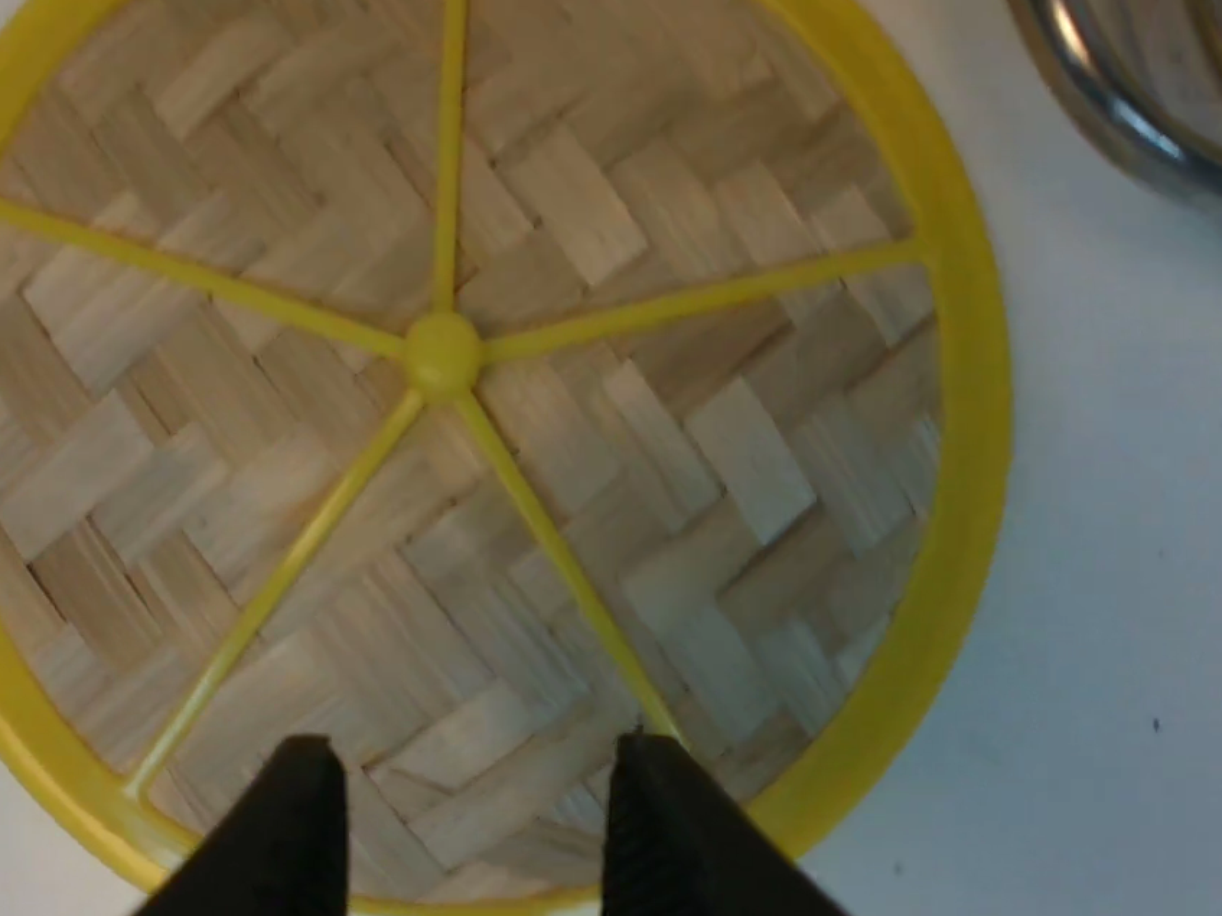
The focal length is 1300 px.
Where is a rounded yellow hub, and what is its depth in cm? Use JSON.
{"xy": [443, 351], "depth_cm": 22.8}
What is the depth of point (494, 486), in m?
0.241
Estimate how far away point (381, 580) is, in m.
0.241
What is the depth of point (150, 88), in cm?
25.8
